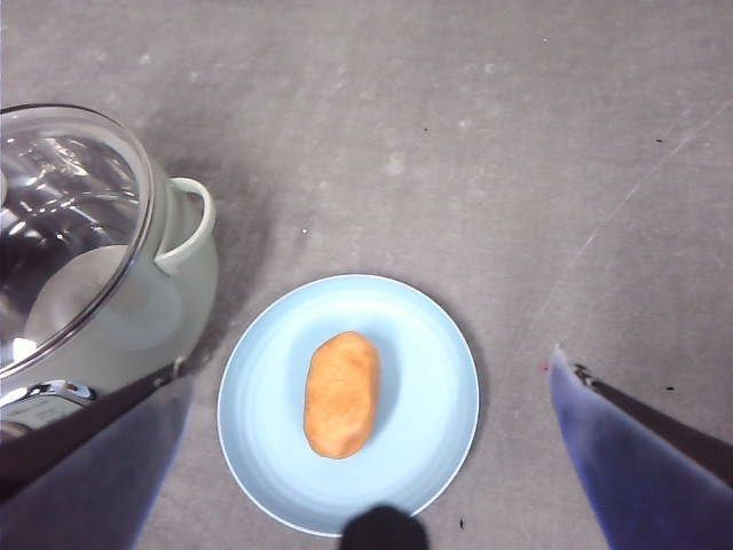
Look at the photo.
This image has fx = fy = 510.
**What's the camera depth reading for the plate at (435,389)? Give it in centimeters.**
Maybe 40.8 cm.

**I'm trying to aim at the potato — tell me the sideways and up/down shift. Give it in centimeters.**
I'd say 2.3 cm to the left and 13.5 cm down.

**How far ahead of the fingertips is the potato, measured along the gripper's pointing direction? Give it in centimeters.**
18.9 cm or so.

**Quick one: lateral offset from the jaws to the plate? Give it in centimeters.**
4.8 cm to the right or so.

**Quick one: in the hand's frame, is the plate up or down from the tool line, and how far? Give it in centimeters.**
I'd say 16.1 cm down.

